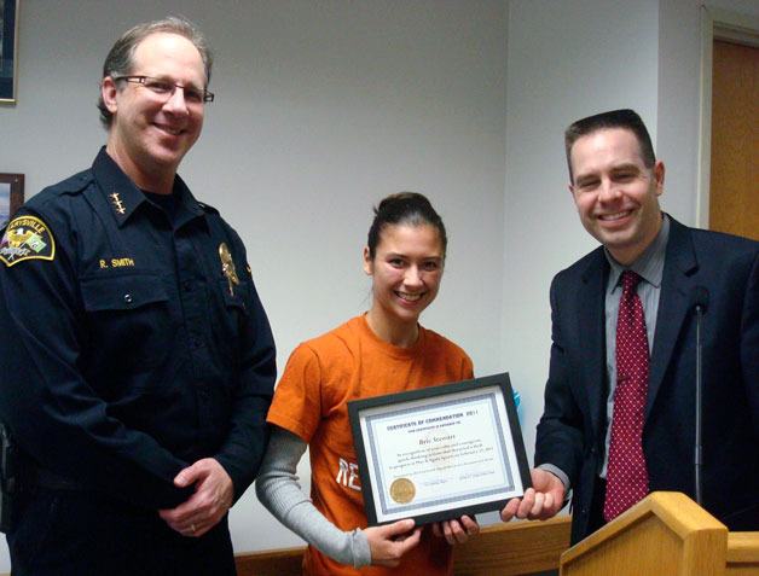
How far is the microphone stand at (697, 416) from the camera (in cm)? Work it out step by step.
Endpoints: (699, 305), (697, 504)
Physical size: about 38.2 cm
Size in the image = sqrt((699 - 697)^2 + (504 - 305)^2) = 199 px
Focal length: about 740 px
Distance from the camera = focal length * physical size / size in the image = 740 * 38.2 / 199 = 142.1 cm
